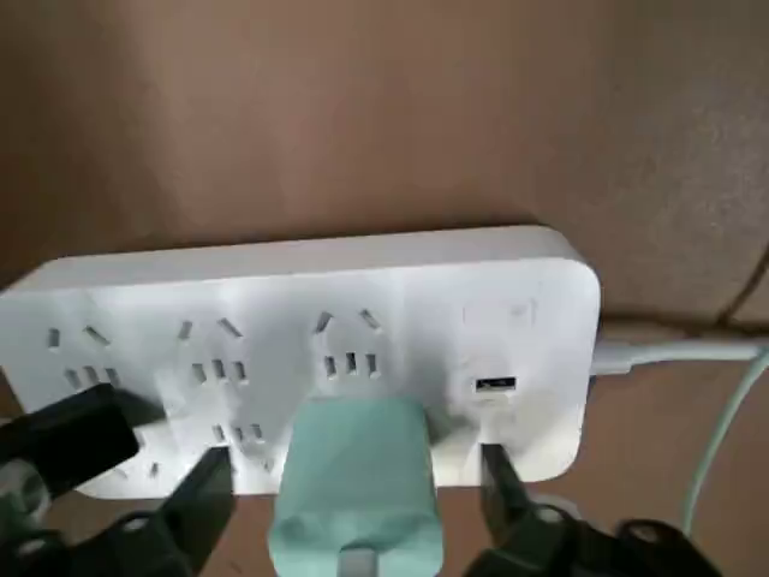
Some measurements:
Query: Exercise: find the lateral displacement from the fingertips to the rounded power strip.
Result: I'd say 0.017 metres left.
Query: How far off is the boxy teal phone charger from the hand's fingertips?
Result: 0.039 metres.
Query: Along the gripper frame's vertical axis, how far is the rounded power strip from where the gripper points?
Result: Looks like 0.039 metres up.
